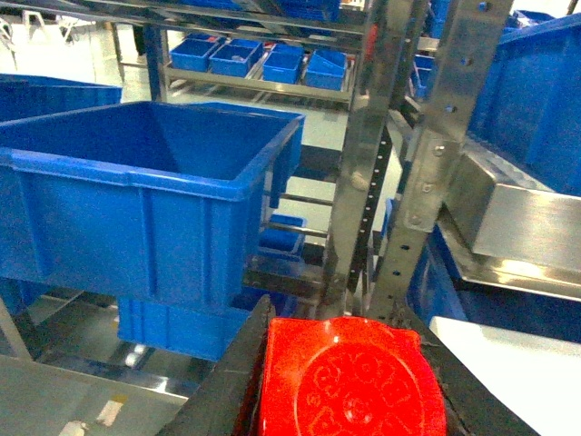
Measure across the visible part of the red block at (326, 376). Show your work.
Real span ≈ 3.2 cm
Edges: (263, 376), (435, 376)
Span in the image = 435 - 263 = 172 px
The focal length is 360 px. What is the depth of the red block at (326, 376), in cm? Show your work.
Distance from the camera = focal length · real span / span in the image = 360 · 3.2 / 172 = 6.7 cm
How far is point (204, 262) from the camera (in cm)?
38.4
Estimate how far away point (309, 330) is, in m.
0.075
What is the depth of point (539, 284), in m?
0.353
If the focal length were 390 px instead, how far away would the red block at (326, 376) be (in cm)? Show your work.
Distance from the camera = focal length · real span / span in the image = 390 · 3.2 / 172 = 7.3 cm
